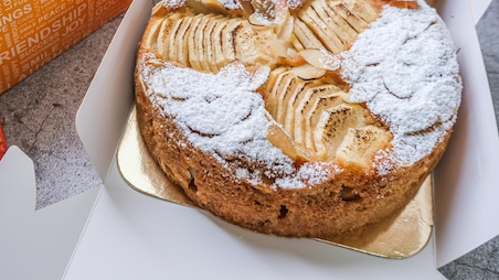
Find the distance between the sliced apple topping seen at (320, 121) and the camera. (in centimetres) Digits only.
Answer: 46.0
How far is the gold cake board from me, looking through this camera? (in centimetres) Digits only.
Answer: 47.1
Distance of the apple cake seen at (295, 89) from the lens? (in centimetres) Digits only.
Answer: 47.0
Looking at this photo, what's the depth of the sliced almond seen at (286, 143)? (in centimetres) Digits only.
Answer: 44.7
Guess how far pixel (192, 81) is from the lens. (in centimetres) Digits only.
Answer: 47.7
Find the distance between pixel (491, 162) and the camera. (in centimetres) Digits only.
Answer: 44.4
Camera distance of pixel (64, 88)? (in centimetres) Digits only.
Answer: 56.0
